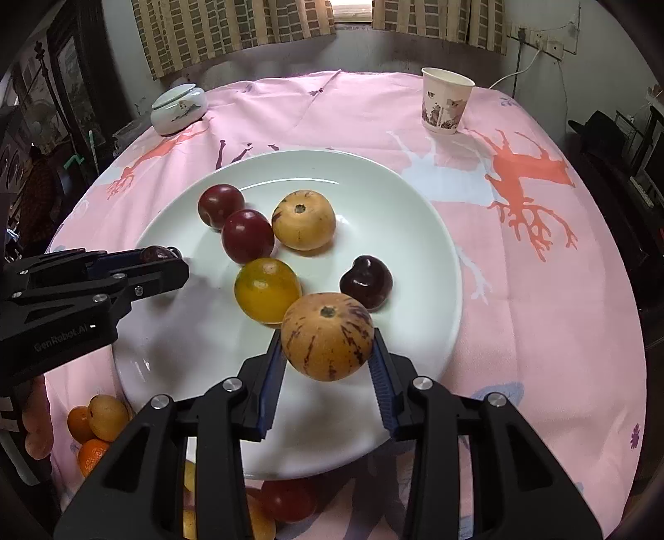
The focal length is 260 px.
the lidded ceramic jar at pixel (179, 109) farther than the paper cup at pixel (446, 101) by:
130 mm.
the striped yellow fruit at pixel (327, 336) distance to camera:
96 mm.
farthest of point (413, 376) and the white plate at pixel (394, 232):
The white plate at pixel (394, 232).
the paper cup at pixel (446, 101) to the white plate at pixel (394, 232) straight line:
214 mm.
